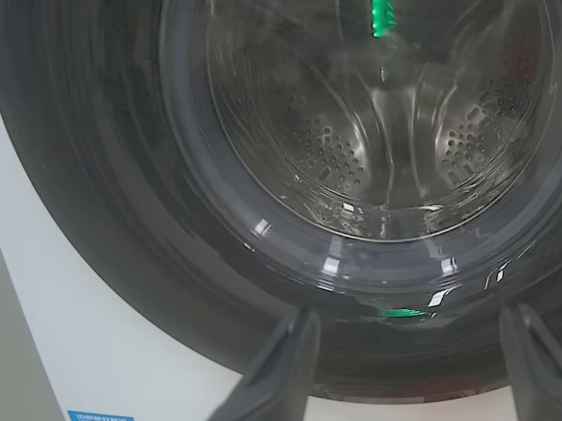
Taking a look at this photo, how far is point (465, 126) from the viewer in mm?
348

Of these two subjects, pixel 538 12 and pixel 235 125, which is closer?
pixel 538 12

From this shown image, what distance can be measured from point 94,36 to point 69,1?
0.022 meters

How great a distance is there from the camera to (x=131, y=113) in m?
0.354

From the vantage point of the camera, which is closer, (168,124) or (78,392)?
(168,124)

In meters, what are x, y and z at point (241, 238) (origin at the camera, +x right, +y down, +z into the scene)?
(-0.030, 0.024, 0.402)

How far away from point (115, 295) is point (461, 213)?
0.299 meters

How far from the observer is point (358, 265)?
401 mm

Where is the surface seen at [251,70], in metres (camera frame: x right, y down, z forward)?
(-0.020, -0.103, 0.373)

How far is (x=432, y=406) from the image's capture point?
17.03 inches

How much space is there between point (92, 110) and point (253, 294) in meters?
0.169

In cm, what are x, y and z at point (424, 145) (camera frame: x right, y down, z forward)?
(11.3, -5.3, 36.8)

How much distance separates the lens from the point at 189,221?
0.383 metres

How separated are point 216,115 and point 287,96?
0.055 metres

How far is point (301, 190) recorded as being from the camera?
40.9 cm

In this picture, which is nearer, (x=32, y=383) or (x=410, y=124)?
(x=410, y=124)

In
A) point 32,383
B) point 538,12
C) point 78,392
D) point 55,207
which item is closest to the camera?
point 538,12

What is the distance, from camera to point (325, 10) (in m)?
0.340

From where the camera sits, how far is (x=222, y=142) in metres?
0.393

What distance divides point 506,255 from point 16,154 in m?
0.351

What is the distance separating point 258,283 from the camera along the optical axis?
394 mm

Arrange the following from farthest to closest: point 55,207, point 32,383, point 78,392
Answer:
point 32,383
point 78,392
point 55,207

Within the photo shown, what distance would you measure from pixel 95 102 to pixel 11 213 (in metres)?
0.135
